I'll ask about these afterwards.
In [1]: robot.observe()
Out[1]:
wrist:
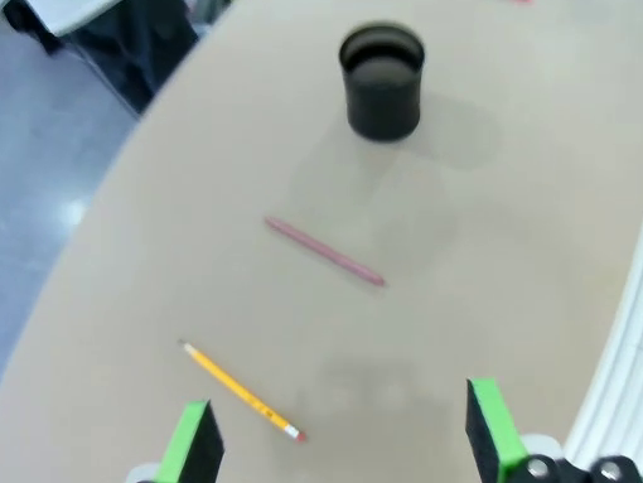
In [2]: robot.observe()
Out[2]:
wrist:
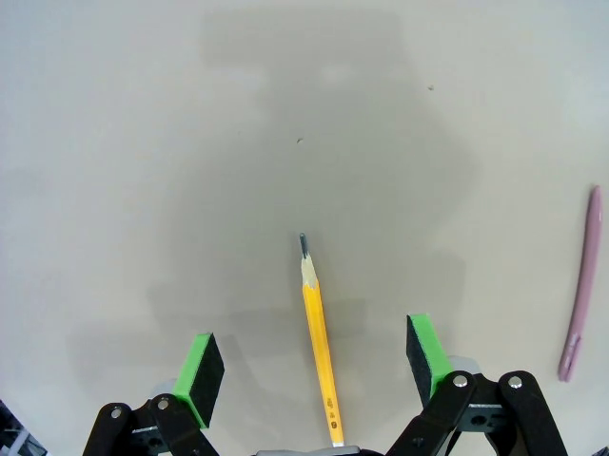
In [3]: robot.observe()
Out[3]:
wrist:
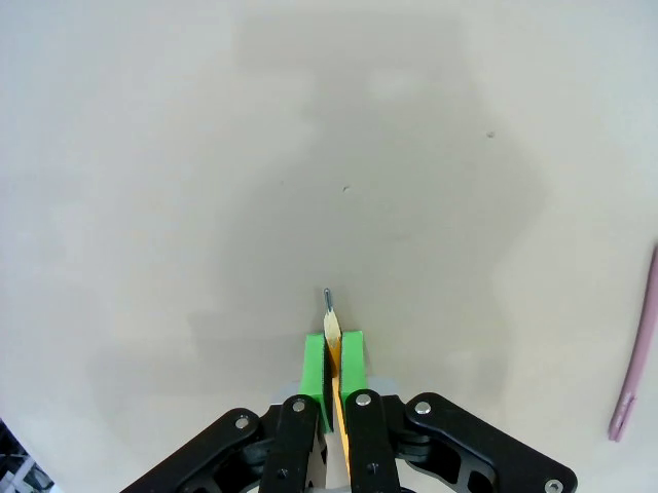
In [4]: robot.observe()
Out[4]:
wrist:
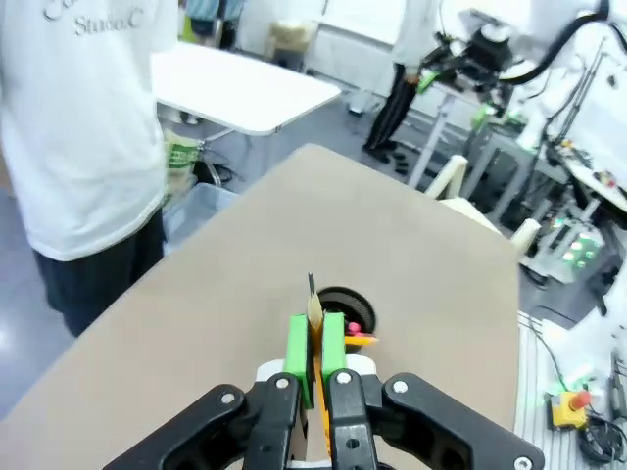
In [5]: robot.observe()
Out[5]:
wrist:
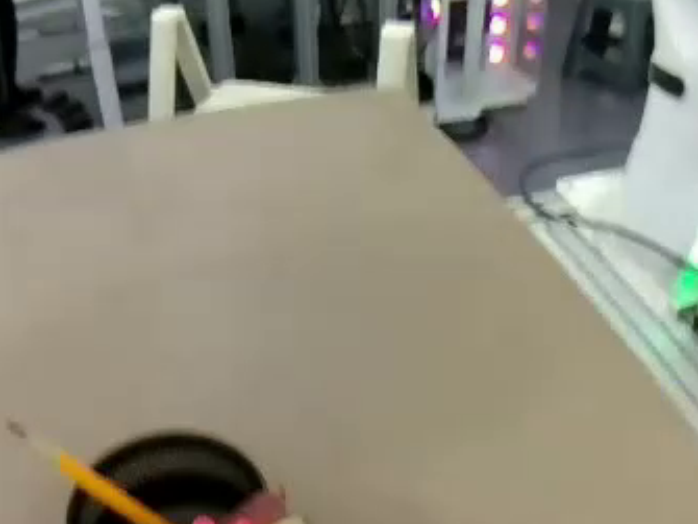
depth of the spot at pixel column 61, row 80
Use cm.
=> 292.3 cm
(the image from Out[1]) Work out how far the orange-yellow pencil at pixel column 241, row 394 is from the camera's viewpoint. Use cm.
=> 42.6 cm
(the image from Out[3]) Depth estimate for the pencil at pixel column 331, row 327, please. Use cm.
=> 15.2 cm
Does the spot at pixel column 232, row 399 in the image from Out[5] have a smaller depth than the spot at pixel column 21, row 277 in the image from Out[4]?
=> Yep
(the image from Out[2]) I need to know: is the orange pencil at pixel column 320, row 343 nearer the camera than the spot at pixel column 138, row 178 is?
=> Nope
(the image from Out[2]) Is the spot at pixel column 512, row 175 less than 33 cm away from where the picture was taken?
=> Yep
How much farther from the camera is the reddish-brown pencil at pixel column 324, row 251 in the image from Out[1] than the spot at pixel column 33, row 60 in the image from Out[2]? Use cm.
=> 34.4 cm
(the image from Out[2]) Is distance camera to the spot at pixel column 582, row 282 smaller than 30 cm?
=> Yep
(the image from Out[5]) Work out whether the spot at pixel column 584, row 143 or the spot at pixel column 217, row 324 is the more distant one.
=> The spot at pixel column 584, row 143
